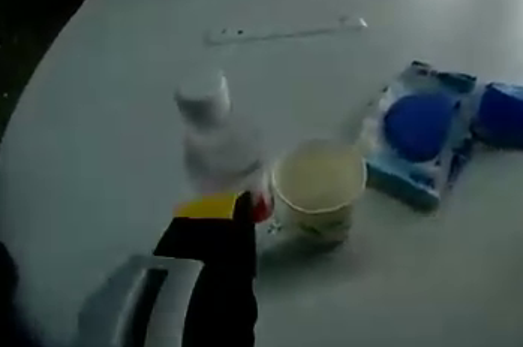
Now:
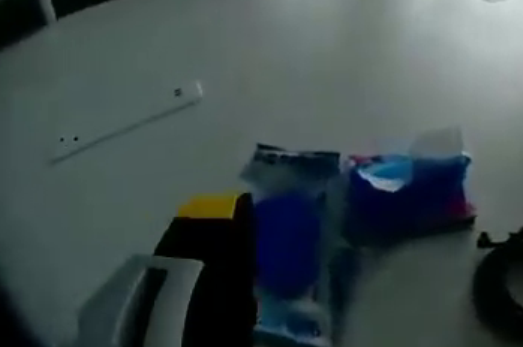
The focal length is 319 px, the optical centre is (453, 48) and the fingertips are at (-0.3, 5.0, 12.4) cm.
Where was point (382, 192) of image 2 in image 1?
[509, 98]
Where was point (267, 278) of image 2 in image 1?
[402, 145]
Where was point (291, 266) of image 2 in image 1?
[423, 142]
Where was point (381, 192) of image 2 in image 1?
[508, 98]
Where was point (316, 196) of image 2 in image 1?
[454, 102]
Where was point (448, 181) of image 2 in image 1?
out of view
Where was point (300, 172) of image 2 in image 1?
[444, 84]
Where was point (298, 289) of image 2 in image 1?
[425, 156]
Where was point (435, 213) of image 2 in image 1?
out of view
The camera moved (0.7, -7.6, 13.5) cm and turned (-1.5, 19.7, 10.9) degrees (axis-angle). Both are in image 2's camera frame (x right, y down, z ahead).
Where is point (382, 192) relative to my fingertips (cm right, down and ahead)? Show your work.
Match in image 1: (509, 98)
Lens distortion: too large to triangulate
Depth ≈ 28.3 cm
Right of the camera ≈ -6.9 cm
Down from the camera ≈ 14.0 cm
Offset = (right, down, depth) - fingertips = (-6.9, 14.0, 28.3) - (-0.3, 5.0, 12.4) = (-6.6, 9.0, 15.9) cm
Between the fingers? no
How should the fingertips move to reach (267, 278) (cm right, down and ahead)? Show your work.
Match in image 1: (402, 145)
Lens distortion: too large to triangulate
Depth ≈ 18.8 cm
Right of the camera ≈ -16.3 cm
Down from the camera ≈ 20.3 cm
Offset = (right, down, depth) - fingertips = (-16.3, 20.3, 18.8) - (-0.3, 5.0, 12.4) = (-16.0, 15.3, 6.4) cm
Between the fingers? no
